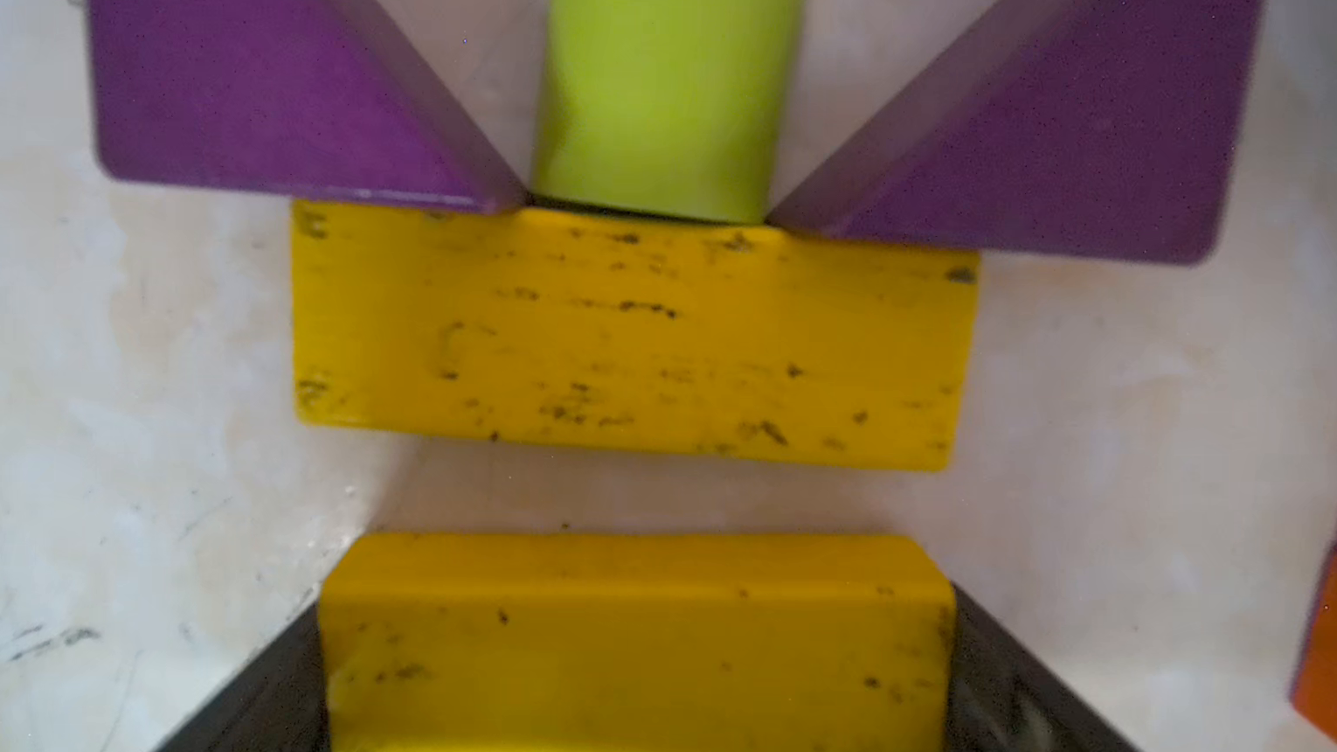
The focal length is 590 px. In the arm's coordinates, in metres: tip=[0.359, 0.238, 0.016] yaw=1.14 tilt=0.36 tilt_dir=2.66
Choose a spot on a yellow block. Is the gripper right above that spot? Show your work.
Yellow block: at (631, 654)
Where the gripper would land: (616, 637)
Gap right in the picture ~ 0.002 m
Gap up in the picture ~ 0.007 m, after correcting for the viewing angle (in raw pixels, the point is below the landing spot)
Picture right, in the arm's axes = (cos(yaw), sin(yaw)) = (cos(1.14), sin(1.14)) = (0.418, 0.909)
Picture up, in the arm's axes = (-sin(yaw), cos(yaw)) = (-0.909, 0.418)
Move = gap right * picture right + gap up * picture up = 0.002 * (0.418, 0.909) + 0.007 * (-0.909, 0.418) = (-0.006, 0.005) m
New position = tip + move = (0.359, 0.238) + (-0.006, 0.005) = (0.353, 0.243) m
Length of the move = sqrt((-0.006)**2 + 0.005**2) = 0.008 m
Lined up (within 0.02 m)? 0.008 < 0.02, so yes
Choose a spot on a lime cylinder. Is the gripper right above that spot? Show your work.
Lime cylinder: at (664, 72)
Where the gripper would land: (616, 637)
Gap right in the picture ~ 0.006 m
Gap up in the picture ~ 0.079 m
Picture right, in the arm's axes = (cos(yaw), sin(yaw)) = (cos(1.14), sin(1.14)) = (0.418, 0.909)
Picture up, in the arm's axes = (-sin(yaw), cos(yaw)) = (-0.909, 0.418)
Move = gap right * picture right + gap up * picture up = 0.006 * (0.418, 0.909) + 0.079 * (-0.909, 0.418) = (-0.069, 0.038) m
New position = tip + move = (0.359, 0.238) + (-0.069, 0.038) = (0.290, 0.276) m
Length of the move = sqrt((-0.069)**2 + 0.038**2) = 0.079 m
Lined up (within 0.02 m)? 0.079 >= 0.02, so no
